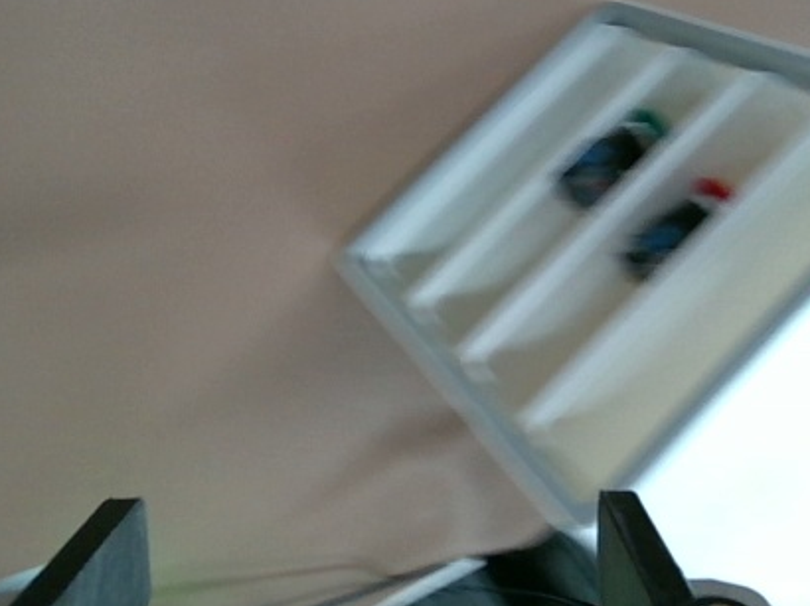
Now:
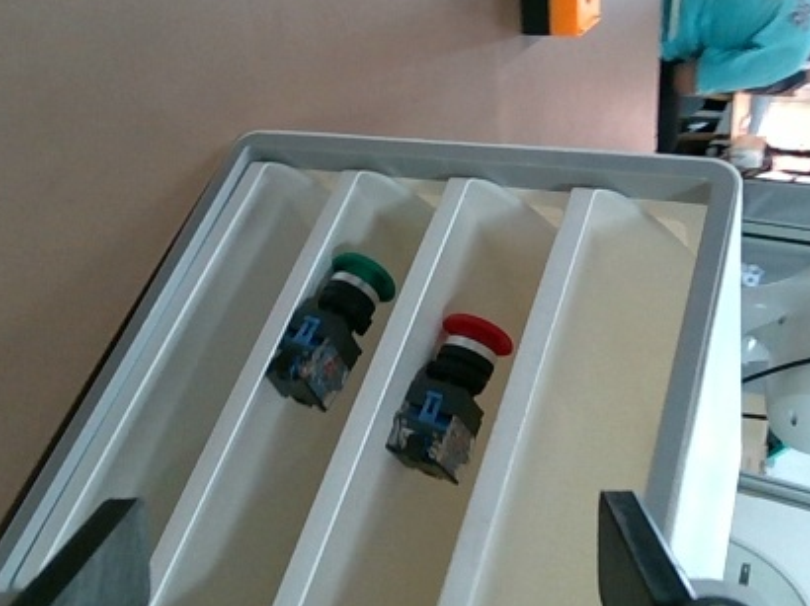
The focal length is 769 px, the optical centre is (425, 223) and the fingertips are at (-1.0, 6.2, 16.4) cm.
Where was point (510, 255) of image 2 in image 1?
[773, 141]
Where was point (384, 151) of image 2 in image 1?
[713, 37]
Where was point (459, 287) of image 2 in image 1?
[719, 157]
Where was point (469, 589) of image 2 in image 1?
[606, 341]
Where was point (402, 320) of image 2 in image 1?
[656, 165]
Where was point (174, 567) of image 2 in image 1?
[455, 274]
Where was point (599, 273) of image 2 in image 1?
out of view
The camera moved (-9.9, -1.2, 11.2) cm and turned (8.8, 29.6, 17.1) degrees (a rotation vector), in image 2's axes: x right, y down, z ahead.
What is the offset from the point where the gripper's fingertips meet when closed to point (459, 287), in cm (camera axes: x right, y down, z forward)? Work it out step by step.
In image 1: (719, 157)
Lens distortion: small
Corrected for the turn = (719, 157) rotated by (-8.8, -29.6, -17.1) degrees = (299, 256)
Shift in x = 299 - 459 = -160 px
Pixels from centre = 299 - 425 = -126 px
Depth = (focal length * move right - pixels from centre * move ahead) / shift = (769 * (-9.9) - (-126) * 11.2) / (-160) = (-7613.1 - (-1411.2)) / (-160) = -6201.9 / (-160) = 38.8 cm
Right of the camera = (x - centre x) * depth / focal length = (459 - 425) * 38.8 / 769 = 1.7 cm
Down from the camera = (y - centre y) * depth / focal length = (287 - 223) * 38.8 / 769 = 3.2 cm
From the fingertips = (right, down, depth) - fingertips = (1.7, 3.2, 38.8) - (-1.0, 6.2, 16.4) = (2.7, -3.0, 22.4) cm
Between the fingers? no
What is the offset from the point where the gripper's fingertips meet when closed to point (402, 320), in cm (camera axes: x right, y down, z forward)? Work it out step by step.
In image 1: (656, 165)
Lens distortion: small
Corrected for the turn = (656, 165) rotated by (-8.8, -29.6, -17.1) degrees = (245, 280)
Shift in x = 245 - 402 = -157 px
Pixels from centre = 245 - 425 = -180 px
Depth = (focal length * move right - pixels from centre * move ahead) / shift = (769 * (-9.9) - (-180) * 11.2) / (-157) = (-7613.1 - (-2016)) / (-157) = -5597.1 / (-157) = 35.7 cm
Right of the camera = (x - centre x) * depth / focal length = (402 - 425) * 35.7 / 769 = -1.1 cm
Down from the camera = (y - centre y) * depth / focal length = (320 - 223) * 35.7 / 769 = 4.5 cm
From the fingertips = (right, down, depth) - fingertips = (-1.1, 4.5, 35.7) - (-1.0, 6.2, 16.4) = (-0.1, -1.7, 19.3) cm
Between the fingers? no
